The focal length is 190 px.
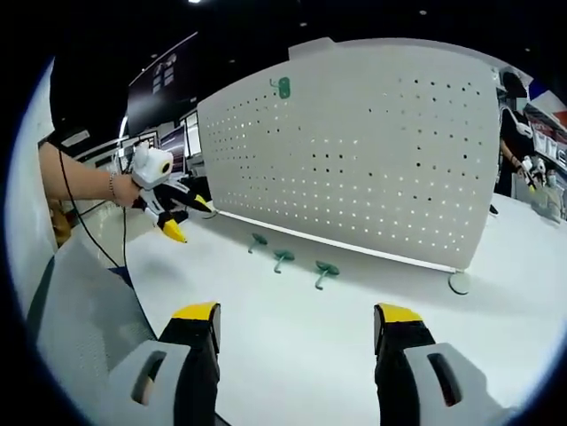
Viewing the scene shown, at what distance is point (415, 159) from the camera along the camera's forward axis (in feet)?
0.749

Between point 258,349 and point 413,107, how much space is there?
0.386m

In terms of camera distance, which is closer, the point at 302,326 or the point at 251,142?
the point at 302,326

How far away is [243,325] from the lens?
0.720 feet

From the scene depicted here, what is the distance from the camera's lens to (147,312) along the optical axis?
21.9 centimetres

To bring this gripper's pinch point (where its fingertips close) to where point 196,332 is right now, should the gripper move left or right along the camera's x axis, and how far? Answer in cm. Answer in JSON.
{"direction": "left", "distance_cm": 5.9}

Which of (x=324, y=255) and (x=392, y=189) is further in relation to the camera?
(x=324, y=255)

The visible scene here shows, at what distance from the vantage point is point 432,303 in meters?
0.204

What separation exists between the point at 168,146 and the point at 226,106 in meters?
0.626

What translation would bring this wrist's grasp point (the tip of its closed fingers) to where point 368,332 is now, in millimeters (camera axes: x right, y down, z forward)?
(84, 89, 64)

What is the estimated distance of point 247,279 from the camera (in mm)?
308

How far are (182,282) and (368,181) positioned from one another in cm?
38.3

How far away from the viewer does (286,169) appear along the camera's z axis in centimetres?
37.2

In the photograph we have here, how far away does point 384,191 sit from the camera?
280 mm

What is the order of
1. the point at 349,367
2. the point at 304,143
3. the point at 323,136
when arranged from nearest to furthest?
1. the point at 349,367
2. the point at 323,136
3. the point at 304,143

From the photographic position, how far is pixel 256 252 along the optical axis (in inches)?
14.89

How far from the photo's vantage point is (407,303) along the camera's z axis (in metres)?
0.218

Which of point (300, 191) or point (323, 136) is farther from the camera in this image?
point (300, 191)

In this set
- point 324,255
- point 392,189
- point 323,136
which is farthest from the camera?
point 324,255

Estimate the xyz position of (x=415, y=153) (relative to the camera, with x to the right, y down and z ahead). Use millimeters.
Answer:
(181, -96, 224)

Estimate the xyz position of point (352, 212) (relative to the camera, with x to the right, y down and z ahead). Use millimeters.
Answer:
(105, -10, 328)

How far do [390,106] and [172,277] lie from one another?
49.2 cm

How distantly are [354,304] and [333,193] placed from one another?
19.5cm

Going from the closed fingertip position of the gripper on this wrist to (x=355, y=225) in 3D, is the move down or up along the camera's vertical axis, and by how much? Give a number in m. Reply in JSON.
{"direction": "up", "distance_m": 0.041}

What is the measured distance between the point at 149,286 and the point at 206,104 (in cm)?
49.4

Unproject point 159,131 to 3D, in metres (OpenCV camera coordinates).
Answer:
(-3.638, -2.328, 3.686)

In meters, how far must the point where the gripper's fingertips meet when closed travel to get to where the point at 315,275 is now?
0.183
